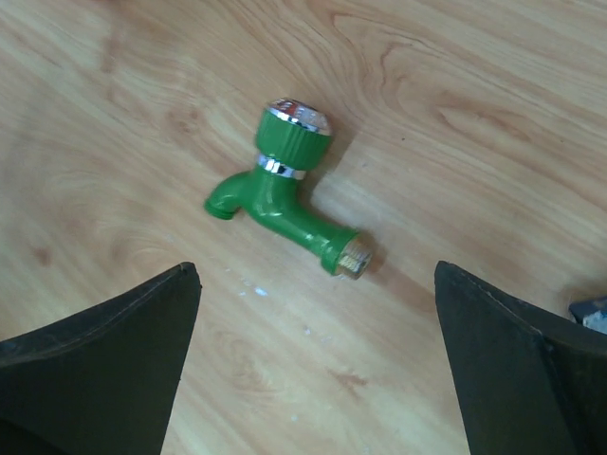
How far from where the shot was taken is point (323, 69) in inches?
9.33

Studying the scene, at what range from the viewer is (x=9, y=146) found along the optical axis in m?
0.346

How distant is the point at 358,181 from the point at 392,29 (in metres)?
0.085

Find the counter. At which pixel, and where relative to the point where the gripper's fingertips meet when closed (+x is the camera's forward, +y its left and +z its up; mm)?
(506, 114), offset (50, -103, 74)

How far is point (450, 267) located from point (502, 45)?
0.135m

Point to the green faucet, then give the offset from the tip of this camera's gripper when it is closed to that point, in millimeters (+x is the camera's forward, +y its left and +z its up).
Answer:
[284,195], offset (74, 10, 35)

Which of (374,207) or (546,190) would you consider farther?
(374,207)

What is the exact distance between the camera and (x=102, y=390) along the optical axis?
88 millimetres

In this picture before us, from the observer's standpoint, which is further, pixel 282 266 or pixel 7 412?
pixel 282 266

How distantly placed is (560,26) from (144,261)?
28.3cm

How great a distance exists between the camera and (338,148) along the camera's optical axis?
0.768 feet

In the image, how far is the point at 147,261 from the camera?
0.289 meters

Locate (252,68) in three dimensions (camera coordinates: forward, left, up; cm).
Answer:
(25.6, 3.2, 10.0)

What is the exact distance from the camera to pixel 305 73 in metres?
0.241

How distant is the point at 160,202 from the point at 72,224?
0.286 ft

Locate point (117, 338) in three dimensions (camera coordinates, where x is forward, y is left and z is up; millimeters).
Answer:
(93, 42, -25)

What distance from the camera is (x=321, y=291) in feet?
0.784

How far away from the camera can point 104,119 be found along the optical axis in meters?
0.304

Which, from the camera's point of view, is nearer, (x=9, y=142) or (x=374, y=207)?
(x=374, y=207)
